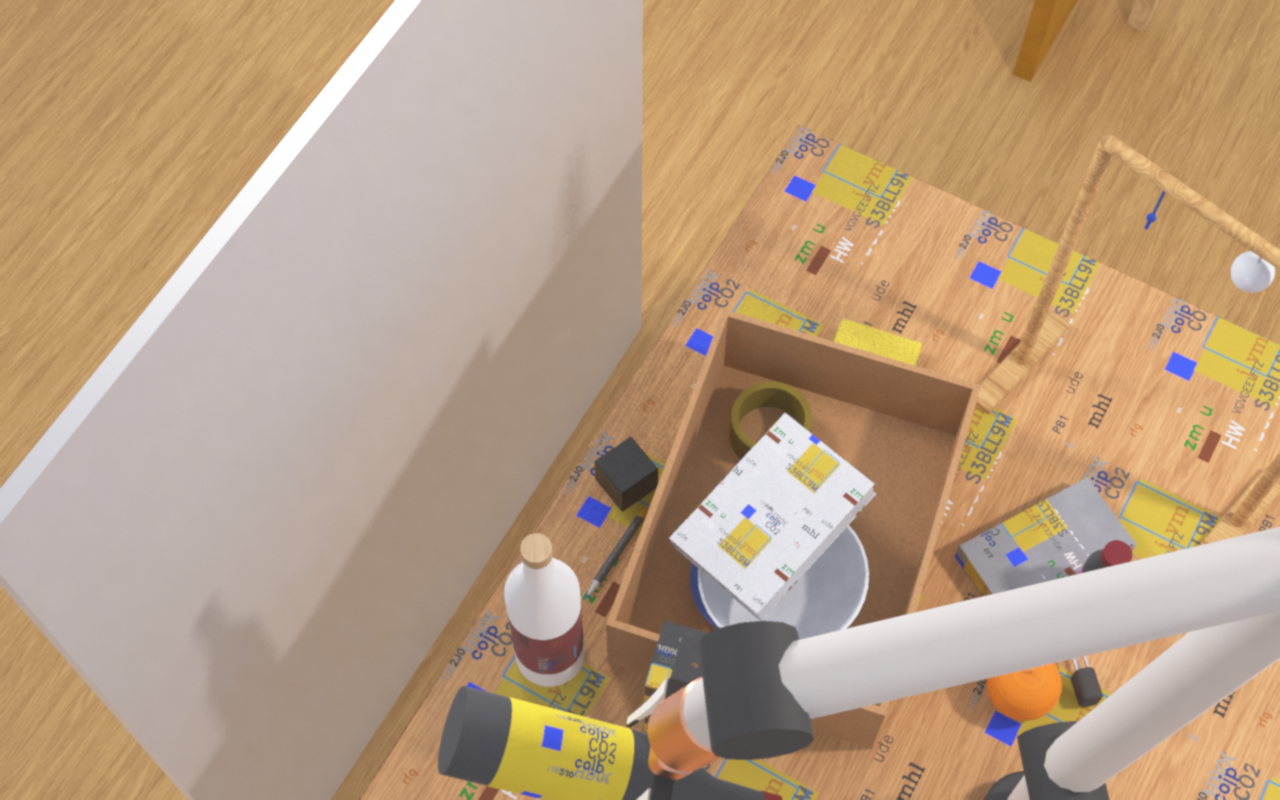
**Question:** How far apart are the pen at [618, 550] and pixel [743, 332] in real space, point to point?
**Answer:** Roughly 0.29 meters.

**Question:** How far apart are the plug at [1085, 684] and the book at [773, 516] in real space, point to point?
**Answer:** Roughly 0.38 meters.

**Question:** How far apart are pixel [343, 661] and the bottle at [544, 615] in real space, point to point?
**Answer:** Roughly 0.72 meters.

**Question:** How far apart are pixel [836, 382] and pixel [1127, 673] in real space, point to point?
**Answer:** Roughly 0.46 meters.

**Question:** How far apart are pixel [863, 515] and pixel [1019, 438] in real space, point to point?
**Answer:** Roughly 0.21 meters.

